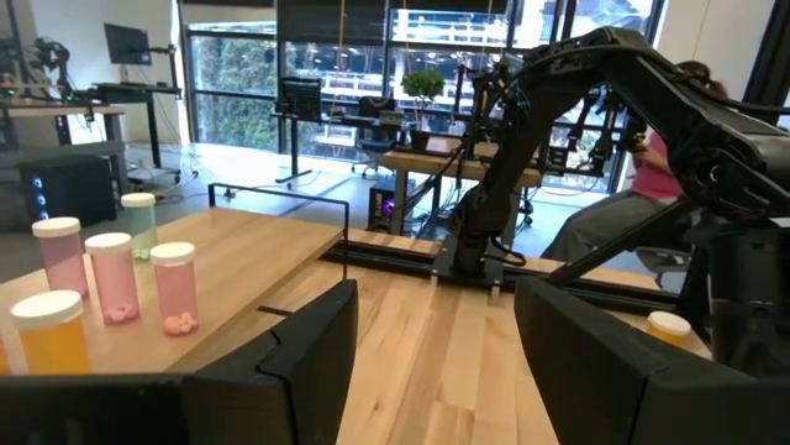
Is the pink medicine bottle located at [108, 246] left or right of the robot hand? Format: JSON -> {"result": "left"}
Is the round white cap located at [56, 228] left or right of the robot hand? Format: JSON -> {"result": "left"}
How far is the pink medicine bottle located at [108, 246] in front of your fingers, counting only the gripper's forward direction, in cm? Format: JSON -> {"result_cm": 15.2}
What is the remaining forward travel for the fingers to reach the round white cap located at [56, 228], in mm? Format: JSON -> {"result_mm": 176}
